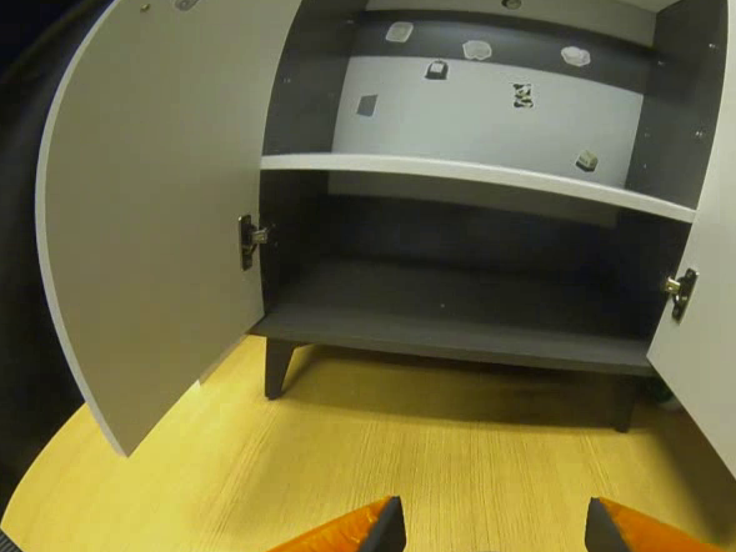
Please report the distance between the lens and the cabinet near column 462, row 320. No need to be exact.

42 cm

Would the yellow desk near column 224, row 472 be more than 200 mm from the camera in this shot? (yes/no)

Yes

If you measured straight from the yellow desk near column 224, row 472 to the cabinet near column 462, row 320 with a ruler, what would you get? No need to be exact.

32 cm

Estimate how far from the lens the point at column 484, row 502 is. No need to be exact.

30 cm

